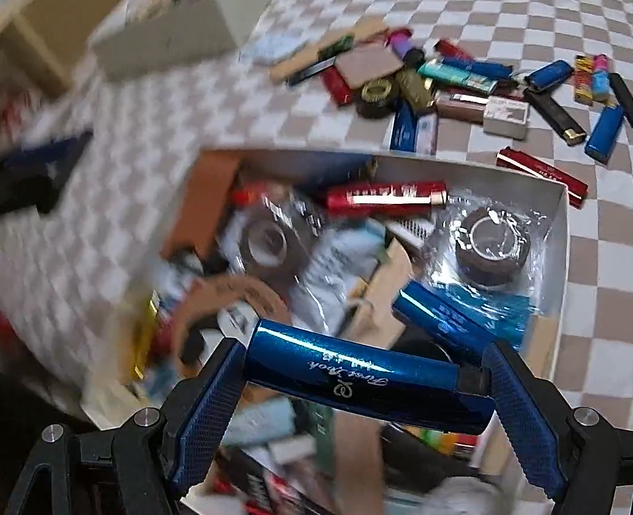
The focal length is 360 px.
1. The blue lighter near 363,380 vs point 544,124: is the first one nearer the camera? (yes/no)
Yes
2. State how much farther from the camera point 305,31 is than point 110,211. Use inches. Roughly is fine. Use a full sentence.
Along the optical axis, point 305,31 is offset behind point 110,211 by 3 inches.
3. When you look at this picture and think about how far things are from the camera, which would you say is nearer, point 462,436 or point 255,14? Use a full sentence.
Of point 462,436 and point 255,14, the lower depth value goes to point 462,436.
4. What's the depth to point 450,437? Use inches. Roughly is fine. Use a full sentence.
In camera coordinates, point 450,437 has a depth of 7 inches.
